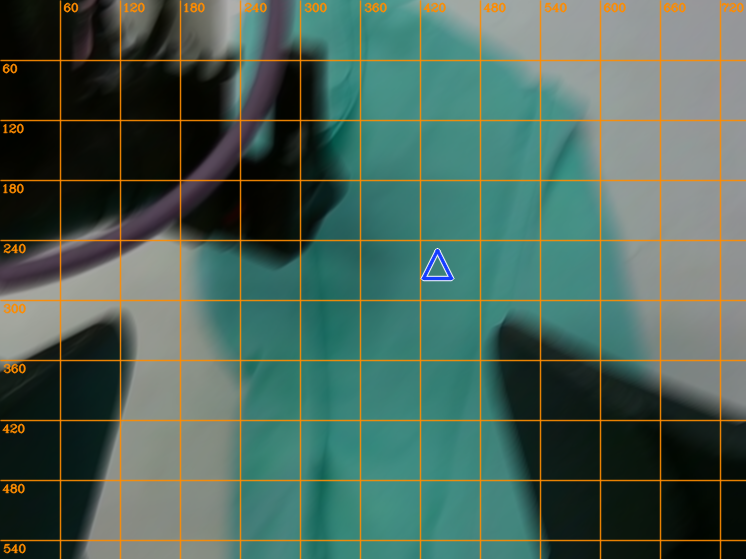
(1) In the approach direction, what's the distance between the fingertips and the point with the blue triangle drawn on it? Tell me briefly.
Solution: Around 6.5 in forward.
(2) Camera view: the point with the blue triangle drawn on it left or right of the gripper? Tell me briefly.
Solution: Right for the point with the blue triangle drawn on it.
